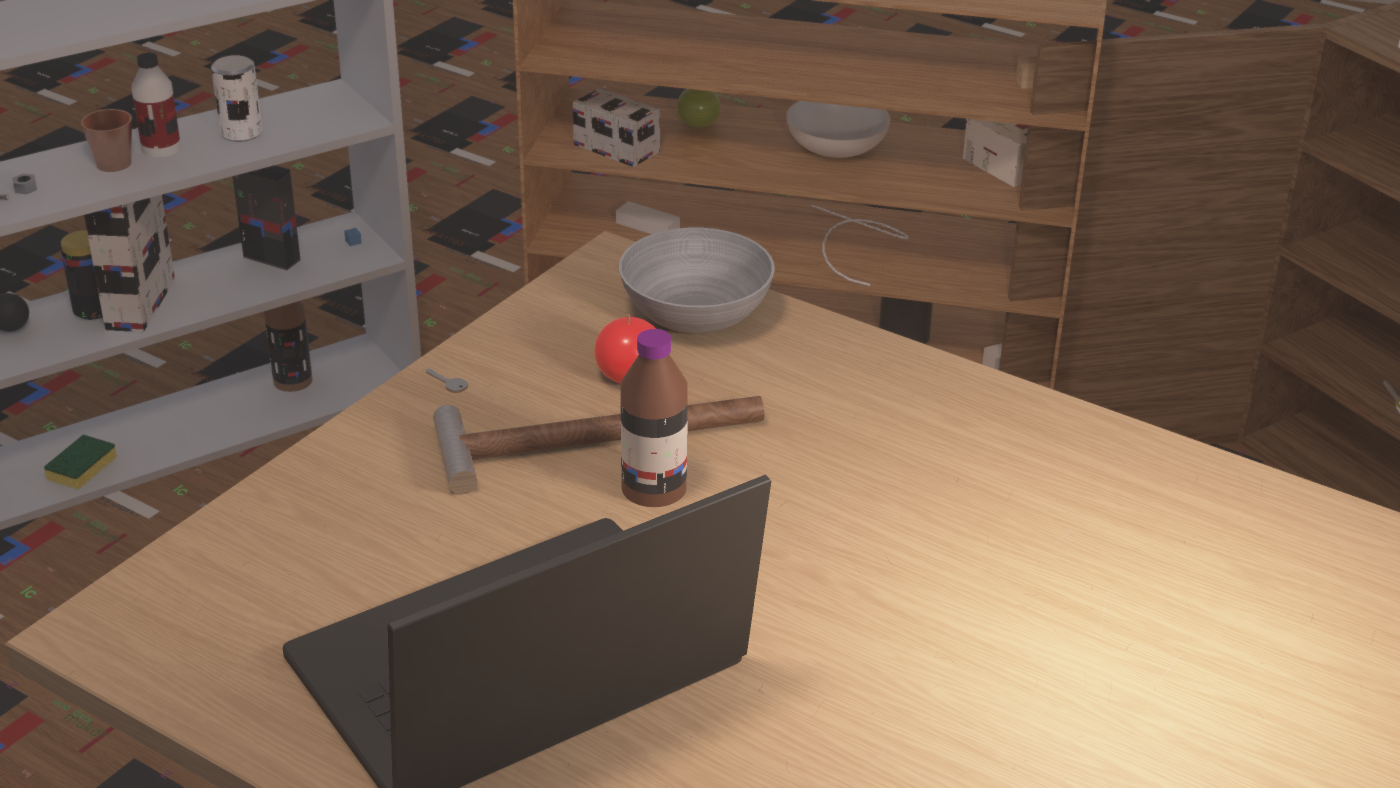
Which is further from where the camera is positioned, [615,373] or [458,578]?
[615,373]

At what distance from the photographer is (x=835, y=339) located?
2.057 meters

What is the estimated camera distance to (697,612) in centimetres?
156.3

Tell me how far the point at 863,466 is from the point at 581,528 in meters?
0.286

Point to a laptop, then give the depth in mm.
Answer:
[539, 642], 1469 mm

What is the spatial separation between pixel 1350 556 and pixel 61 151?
213.2 centimetres

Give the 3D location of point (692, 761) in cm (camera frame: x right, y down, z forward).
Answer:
(-0.6, 28.8, 155.0)

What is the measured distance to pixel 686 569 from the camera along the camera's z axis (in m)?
1.520

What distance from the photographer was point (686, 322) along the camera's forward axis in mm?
2012

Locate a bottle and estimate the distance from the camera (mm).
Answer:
(654,424), 1765 mm

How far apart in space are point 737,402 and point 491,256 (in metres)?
2.034

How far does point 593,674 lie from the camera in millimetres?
1533

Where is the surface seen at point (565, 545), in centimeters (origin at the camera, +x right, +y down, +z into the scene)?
(-11.9, 13.4, 175.1)

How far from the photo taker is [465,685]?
1.449 m

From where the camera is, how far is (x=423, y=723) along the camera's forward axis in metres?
1.447

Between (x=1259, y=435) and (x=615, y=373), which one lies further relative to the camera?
(x=1259, y=435)

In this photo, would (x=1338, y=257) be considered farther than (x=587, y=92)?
No

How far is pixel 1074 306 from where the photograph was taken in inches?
124.51

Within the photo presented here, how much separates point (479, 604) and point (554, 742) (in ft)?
0.672
